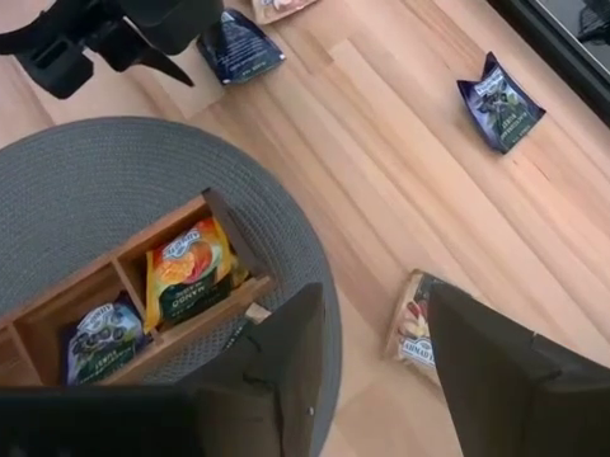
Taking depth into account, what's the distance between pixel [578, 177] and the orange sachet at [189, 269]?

32.3 cm or so.

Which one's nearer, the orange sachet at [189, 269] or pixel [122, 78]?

The orange sachet at [189, 269] is closer.

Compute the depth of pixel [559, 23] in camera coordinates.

It's 35.4 cm away.

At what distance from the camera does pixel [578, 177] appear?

That's 33.4 cm.

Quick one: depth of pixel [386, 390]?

30.7 cm or so.

